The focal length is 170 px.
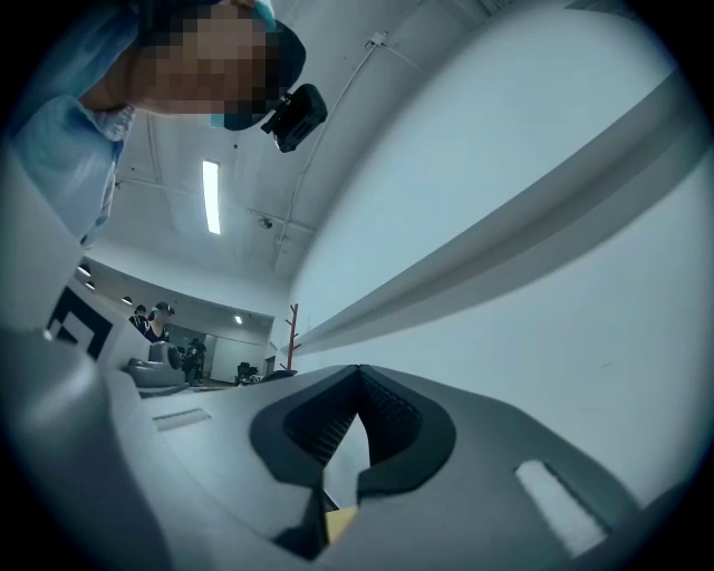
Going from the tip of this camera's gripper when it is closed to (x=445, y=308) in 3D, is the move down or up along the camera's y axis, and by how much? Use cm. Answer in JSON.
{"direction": "down", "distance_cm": 3.9}

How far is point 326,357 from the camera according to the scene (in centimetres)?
132.6

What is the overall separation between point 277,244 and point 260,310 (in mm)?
1346

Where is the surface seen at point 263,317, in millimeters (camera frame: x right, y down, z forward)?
(-1937, 710, 3152)

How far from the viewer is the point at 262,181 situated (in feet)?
6.059

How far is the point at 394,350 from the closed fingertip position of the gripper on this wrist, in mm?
682

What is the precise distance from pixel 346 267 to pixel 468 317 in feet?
2.376

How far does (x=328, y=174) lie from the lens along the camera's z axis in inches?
68.48

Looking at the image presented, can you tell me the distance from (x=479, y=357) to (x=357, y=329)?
725mm

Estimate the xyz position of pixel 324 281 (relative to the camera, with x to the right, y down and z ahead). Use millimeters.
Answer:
(-280, -9, 1357)

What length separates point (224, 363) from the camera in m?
5.439

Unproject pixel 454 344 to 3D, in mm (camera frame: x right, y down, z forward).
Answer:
(316, 202, 492)

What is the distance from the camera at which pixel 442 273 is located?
1.937 ft

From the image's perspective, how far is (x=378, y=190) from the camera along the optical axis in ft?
3.050

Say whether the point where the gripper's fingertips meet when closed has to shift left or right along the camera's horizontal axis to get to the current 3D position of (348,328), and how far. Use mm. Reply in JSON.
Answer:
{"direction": "left", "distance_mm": 60}

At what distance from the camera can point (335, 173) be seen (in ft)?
5.698

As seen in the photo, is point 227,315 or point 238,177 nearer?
point 238,177

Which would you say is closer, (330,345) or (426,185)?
(426,185)

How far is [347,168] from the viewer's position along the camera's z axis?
1.697 m

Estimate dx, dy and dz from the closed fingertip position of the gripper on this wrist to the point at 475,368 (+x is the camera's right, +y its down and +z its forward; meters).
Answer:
(0.353, 0.201, 0.299)

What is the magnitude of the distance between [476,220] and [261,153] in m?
2.306

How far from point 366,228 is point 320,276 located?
0.730 m

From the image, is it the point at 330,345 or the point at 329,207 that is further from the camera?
the point at 329,207

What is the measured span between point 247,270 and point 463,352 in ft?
12.756

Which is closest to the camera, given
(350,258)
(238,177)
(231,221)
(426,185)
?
(426,185)

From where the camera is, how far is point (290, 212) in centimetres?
213.7

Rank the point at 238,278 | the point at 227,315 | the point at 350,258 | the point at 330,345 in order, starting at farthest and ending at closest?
1. the point at 227,315
2. the point at 238,278
3. the point at 330,345
4. the point at 350,258
